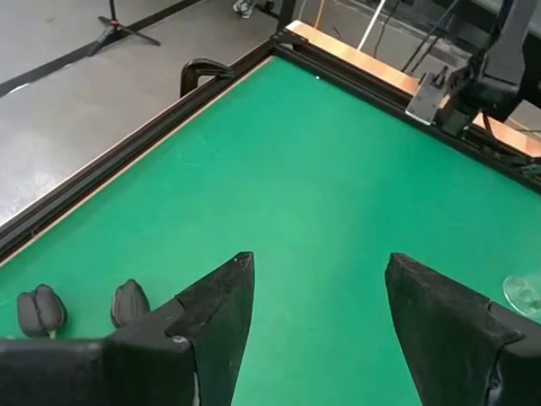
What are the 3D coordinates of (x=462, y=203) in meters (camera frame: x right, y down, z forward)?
(0.307, 0.001, 0.565)

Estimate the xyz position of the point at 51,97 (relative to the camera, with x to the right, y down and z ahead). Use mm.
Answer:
(-1015, -489, 1734)

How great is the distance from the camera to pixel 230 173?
506mm

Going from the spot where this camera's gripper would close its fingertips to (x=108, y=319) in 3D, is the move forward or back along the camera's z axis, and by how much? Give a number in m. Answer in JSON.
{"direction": "forward", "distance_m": 0.250}

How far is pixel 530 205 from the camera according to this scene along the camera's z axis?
1.959ft

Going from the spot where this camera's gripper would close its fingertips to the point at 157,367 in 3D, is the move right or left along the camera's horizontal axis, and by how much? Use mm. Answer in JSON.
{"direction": "left", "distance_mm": 30}

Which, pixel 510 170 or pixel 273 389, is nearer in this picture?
pixel 273 389

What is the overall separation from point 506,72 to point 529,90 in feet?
1.107

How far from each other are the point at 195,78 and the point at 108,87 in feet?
4.862

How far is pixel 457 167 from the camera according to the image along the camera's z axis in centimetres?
61.9

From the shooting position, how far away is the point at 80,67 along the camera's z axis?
6.283ft

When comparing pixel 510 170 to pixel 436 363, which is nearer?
pixel 436 363

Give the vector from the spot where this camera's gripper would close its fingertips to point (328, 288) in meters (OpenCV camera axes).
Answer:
(0.053, 0.080, 0.318)

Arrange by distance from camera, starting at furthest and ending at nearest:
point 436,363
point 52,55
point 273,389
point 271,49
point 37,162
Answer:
point 52,55, point 37,162, point 271,49, point 273,389, point 436,363

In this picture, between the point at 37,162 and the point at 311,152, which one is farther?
the point at 37,162

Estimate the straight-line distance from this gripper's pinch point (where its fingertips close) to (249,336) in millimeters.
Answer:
294

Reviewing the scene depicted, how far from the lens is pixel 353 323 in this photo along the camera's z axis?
0.406m

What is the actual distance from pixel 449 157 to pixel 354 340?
40.2cm

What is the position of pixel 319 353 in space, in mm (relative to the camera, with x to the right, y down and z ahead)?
(52, 158, 378)

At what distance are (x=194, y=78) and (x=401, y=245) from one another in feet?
1.355

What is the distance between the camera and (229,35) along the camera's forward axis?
7.915 ft

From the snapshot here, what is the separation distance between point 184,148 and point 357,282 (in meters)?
0.296

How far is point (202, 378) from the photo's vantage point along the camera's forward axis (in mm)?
64

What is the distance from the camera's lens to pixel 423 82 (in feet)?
2.351

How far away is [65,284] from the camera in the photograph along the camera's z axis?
0.372 meters

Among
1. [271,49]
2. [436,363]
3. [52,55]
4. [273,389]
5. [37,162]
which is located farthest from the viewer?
[52,55]

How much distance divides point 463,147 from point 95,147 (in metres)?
1.469
